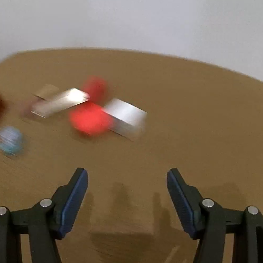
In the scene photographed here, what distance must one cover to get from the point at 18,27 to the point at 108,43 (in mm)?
438

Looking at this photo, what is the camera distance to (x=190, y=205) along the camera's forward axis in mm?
75

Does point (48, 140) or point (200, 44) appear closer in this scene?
point (48, 140)

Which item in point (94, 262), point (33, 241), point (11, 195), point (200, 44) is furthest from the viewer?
point (200, 44)

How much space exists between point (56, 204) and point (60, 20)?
567mm

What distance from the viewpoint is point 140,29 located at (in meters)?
0.383

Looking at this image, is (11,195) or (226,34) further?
(226,34)

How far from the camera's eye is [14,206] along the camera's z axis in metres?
0.173

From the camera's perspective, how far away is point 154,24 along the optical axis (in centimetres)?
36.1

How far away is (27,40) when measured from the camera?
0.501 metres

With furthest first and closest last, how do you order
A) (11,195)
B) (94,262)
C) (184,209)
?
(11,195), (94,262), (184,209)

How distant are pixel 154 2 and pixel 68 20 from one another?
11.10 inches

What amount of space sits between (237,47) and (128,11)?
310 millimetres

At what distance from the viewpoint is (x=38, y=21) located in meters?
0.425

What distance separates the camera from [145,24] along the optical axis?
14.52 inches

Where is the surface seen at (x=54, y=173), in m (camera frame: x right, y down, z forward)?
(-0.115, 0.065, 0.220)

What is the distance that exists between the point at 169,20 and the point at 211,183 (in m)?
0.384

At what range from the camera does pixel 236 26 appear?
0.282 meters

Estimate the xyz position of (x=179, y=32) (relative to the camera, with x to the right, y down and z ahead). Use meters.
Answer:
(0.130, -0.259, 0.357)

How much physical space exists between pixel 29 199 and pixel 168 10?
1.612 ft

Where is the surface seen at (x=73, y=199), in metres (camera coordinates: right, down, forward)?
(-0.035, 0.042, 0.088)

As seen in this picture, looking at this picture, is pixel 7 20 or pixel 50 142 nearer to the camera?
pixel 50 142

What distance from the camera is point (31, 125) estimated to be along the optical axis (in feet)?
0.840
